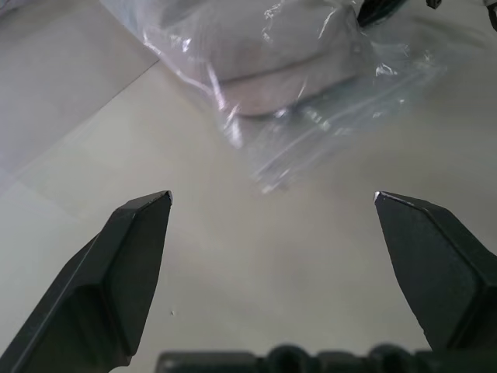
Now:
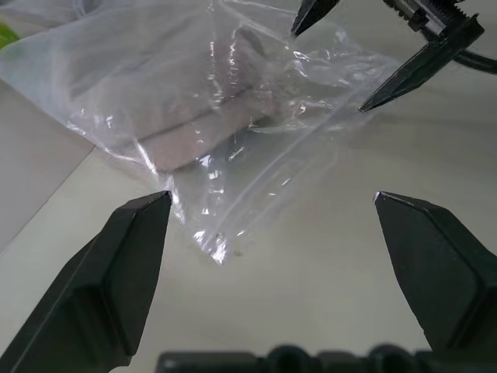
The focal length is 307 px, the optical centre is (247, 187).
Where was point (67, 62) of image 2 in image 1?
out of view
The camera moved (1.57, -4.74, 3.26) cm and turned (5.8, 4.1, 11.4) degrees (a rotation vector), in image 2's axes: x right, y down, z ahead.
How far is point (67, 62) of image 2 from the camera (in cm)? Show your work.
Match in image 1: out of view, so can't triangulate
Estimated depth ≈ 27.9 cm
